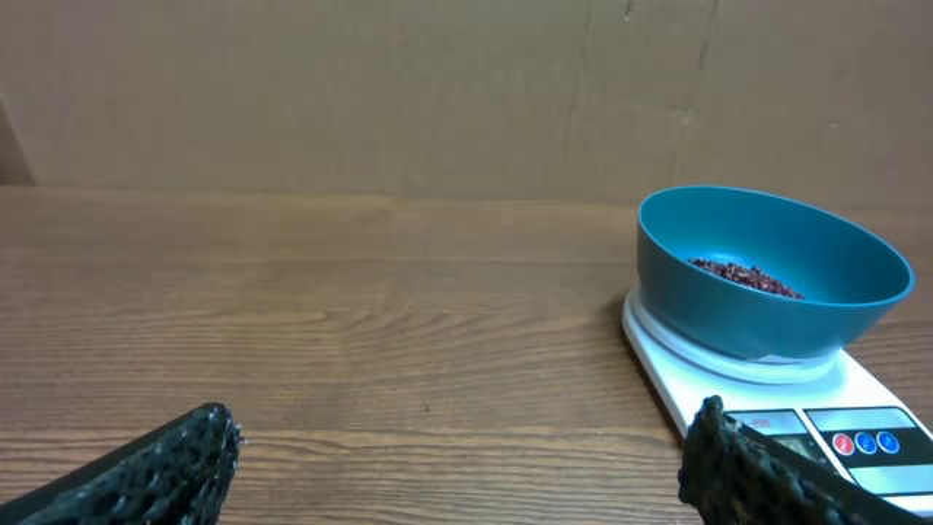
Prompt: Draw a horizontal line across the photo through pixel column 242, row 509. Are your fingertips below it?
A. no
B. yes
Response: A.

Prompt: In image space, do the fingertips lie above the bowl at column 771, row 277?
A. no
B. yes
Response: A.

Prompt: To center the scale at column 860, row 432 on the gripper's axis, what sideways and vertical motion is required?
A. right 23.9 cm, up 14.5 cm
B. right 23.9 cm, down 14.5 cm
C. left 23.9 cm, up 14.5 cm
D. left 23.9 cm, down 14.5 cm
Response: B.

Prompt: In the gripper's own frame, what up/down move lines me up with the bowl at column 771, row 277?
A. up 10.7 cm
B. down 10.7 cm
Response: B.

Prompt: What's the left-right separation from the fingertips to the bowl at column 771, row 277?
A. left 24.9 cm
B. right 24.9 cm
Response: B.

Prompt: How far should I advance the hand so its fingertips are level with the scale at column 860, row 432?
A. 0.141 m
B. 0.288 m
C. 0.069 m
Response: A.

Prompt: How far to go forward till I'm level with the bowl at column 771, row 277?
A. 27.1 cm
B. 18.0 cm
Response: A.

